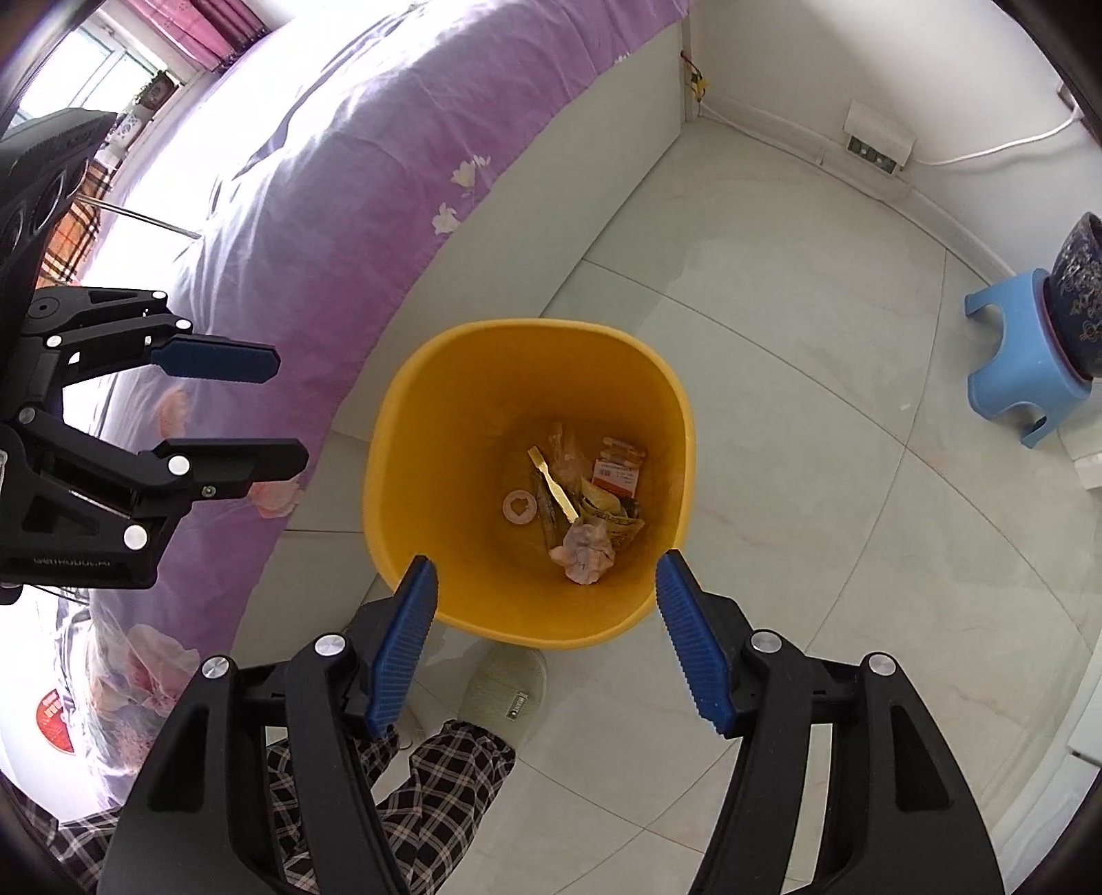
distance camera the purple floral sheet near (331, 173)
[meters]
0.240 meters.
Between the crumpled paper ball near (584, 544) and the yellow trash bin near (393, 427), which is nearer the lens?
The yellow trash bin.
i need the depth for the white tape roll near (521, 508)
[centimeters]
48.9 centimeters.
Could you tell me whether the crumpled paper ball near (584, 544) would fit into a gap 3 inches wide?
Yes.
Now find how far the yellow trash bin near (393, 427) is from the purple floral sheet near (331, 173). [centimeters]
21.0 centimeters.
